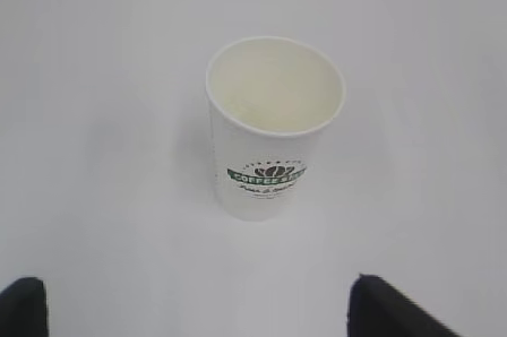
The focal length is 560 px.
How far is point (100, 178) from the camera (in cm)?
44.4
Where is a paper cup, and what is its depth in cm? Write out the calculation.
Position in the image: (274, 91)
Edge pixels: (270, 38), (286, 201)
Size in pixels = sqrt((286 - 270)^2 + (201 - 38)^2) = 164 px
Real size ≈ 11.7 cm
Depth = focal length * real size / size in pixels = 560 * 11.7 / 164 = 40.0 cm
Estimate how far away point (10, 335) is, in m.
0.094
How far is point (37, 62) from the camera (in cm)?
52.8
